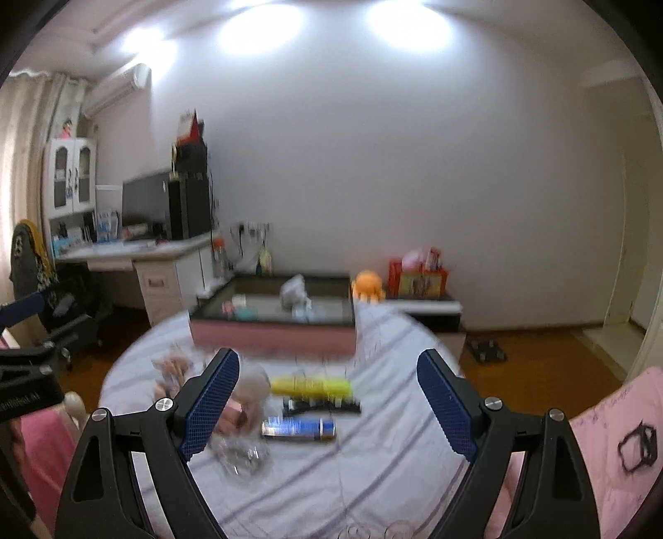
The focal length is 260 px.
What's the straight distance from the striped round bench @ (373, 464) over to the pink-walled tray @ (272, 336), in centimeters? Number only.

24.4

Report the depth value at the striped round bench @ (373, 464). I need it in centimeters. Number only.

20.0

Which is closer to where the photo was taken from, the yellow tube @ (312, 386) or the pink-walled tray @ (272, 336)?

yellow tube

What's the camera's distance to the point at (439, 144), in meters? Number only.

1.295

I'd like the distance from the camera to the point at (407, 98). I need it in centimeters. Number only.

121.1

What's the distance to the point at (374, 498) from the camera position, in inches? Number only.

6.4

